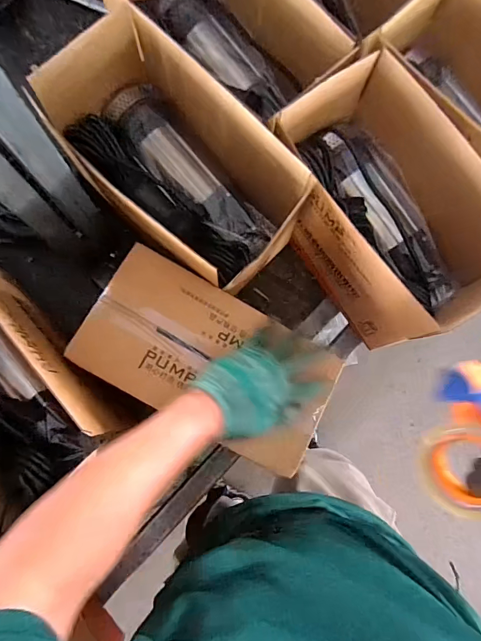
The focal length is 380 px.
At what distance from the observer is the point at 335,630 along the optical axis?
0.24 meters

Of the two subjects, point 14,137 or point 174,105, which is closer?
point 14,137

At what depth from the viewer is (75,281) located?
0.63 metres

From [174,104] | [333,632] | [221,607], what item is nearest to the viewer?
[333,632]

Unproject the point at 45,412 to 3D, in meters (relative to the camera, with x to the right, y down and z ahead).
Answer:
(-0.269, 0.127, 0.519)

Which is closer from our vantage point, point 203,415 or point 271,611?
point 271,611

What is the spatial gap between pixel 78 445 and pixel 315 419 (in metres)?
0.33

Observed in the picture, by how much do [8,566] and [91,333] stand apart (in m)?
0.28

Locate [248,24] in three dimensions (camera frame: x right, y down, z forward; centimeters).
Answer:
(1.3, -48.1, 64.1)

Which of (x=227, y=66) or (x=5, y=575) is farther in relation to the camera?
(x=227, y=66)

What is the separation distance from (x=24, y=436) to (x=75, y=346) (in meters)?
0.14

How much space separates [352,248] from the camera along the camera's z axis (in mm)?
495

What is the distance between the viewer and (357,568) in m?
0.32

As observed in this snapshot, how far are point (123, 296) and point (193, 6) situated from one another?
493mm

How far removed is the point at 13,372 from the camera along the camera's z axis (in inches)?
21.20

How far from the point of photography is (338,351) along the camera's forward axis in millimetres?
645

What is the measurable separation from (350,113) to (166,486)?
1.940 feet

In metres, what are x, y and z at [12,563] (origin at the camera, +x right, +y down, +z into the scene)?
(-0.167, 0.178, 0.270)

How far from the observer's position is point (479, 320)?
1.51 m

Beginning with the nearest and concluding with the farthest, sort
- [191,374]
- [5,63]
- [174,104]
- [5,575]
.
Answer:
[5,575]
[191,374]
[174,104]
[5,63]

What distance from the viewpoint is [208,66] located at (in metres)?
0.66

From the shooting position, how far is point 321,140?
584mm

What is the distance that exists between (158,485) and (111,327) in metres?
0.22
